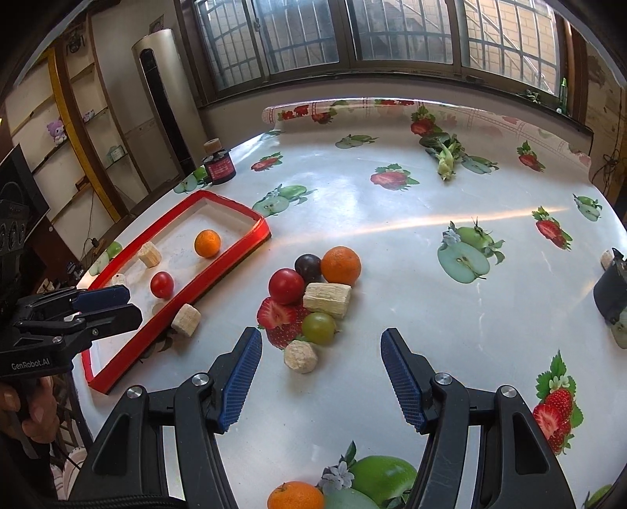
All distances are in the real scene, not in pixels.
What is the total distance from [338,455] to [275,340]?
11.0cm

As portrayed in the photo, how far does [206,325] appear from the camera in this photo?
8.65 inches

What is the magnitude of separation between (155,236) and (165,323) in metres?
0.207

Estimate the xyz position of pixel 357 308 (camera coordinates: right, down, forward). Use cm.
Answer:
(3.3, 3.4, 20.7)

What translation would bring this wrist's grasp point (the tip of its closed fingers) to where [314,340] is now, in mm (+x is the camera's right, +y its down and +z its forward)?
(-5, 18, 52)

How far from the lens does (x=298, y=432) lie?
0.475ft

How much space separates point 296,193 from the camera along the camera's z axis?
0.351 m

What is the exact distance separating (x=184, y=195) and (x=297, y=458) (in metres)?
0.500

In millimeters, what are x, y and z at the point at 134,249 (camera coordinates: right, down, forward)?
(-309, -34, 315)

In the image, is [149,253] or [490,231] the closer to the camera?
[490,231]

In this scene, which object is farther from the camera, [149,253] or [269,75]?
[269,75]

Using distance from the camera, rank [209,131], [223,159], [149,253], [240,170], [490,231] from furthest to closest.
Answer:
1. [209,131]
2. [240,170]
3. [223,159]
4. [149,253]
5. [490,231]

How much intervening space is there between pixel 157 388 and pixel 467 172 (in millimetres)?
524

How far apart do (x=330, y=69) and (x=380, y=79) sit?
14.88 inches

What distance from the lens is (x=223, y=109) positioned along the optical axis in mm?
1538

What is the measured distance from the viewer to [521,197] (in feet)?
0.896

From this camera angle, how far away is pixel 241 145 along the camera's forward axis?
545mm

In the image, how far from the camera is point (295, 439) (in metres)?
0.141

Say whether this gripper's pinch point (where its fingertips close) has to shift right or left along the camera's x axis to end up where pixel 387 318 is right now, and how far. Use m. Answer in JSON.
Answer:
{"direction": "right", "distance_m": 0.056}

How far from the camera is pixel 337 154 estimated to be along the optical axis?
433 mm

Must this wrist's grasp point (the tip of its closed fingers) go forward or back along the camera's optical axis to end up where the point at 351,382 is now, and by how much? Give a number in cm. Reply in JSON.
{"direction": "forward", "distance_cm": 3.6}

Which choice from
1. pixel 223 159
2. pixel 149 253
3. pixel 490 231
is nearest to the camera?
pixel 490 231

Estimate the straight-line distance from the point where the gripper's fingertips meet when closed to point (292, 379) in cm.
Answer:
7.0

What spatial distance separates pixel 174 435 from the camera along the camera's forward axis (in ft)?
0.475

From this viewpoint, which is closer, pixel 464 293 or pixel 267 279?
pixel 464 293

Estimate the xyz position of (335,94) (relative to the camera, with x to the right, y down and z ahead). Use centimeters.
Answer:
(9.2, -101.6, 112.4)

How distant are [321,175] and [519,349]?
0.368 m
